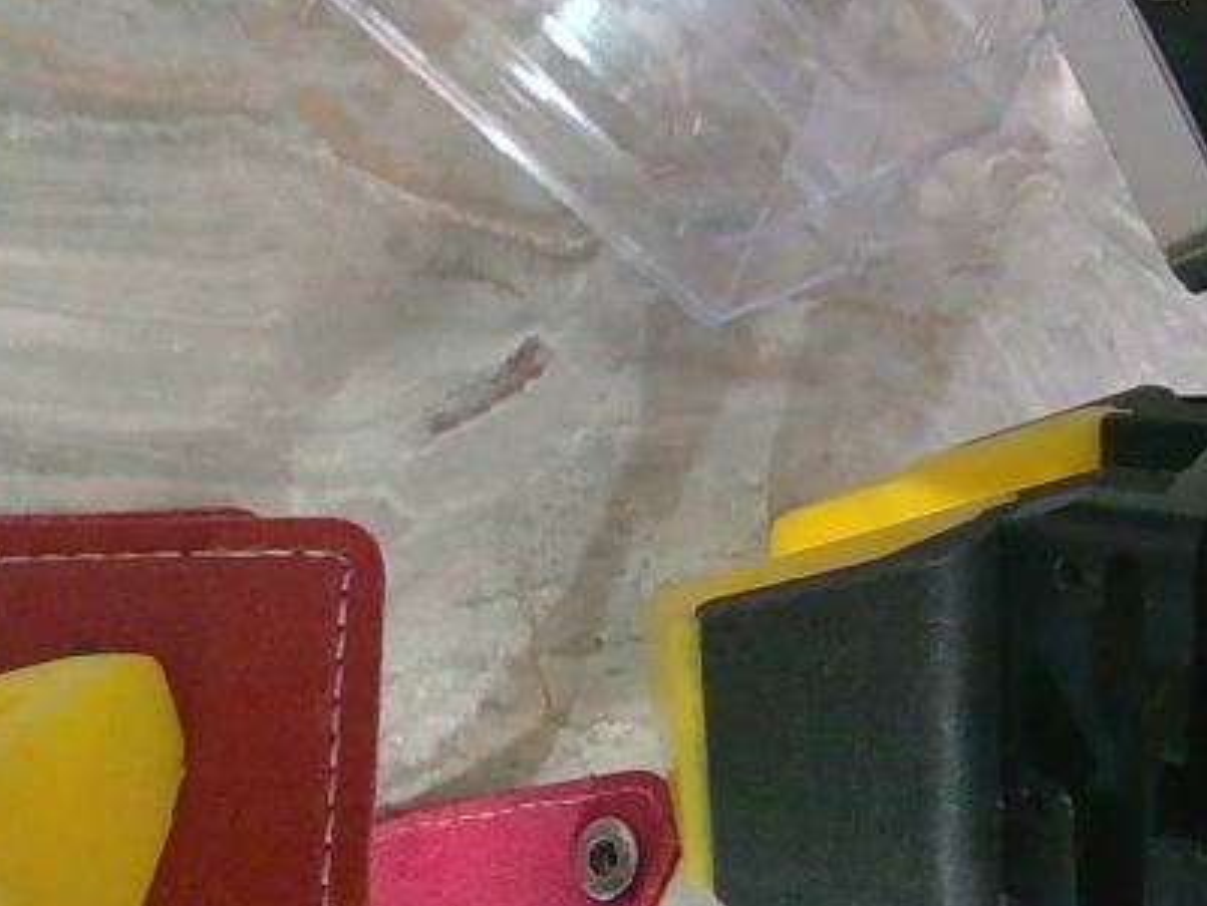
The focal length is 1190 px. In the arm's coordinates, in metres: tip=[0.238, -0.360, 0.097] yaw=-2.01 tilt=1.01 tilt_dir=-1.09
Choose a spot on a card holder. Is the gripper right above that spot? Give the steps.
Card holder: pixel (266, 763)
Going straight down, the gripper lands at: (317, 693)
Gap right in the image ≈ -0.027 m
Gap up in the image ≈ -0.004 m
Image right, in the arm's axes = (cos(yaw), sin(yaw)) = (cos(-2.01), sin(-2.01)) = (-0.425, -0.905)
Image up, in the arm's axes = (-sin(yaw), cos(yaw)) = (0.905, -0.425)
Move = gap right · image right + gap up · image up = -0.027 · (-0.425, -0.905) + (-0.004) · (0.905, -0.425) = (0.008, 0.026) m
Goal = tip + move = (0.238, -0.360) + (0.008, 0.026) = (0.246, -0.334) m
Length of the move = √(0.008² + 0.026²) = 0.027 m
Lined up (within 0.02 m)? 0.027 ≥ 0.02, so no
